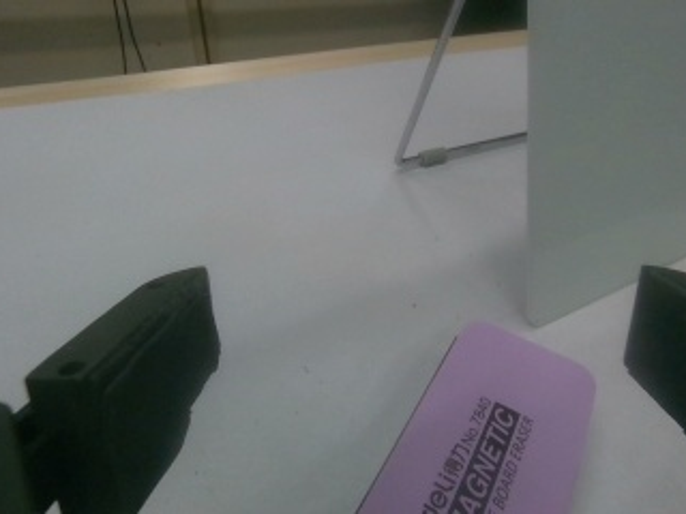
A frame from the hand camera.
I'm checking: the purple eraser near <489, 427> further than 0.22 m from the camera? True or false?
false
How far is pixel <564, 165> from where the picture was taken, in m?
I'd say 0.189 m.
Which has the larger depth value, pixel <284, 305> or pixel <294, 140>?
Pixel <294, 140> is further away.
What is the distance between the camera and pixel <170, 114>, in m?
Close to 0.361 m.
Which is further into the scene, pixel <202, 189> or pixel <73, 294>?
Probably pixel <202, 189>.
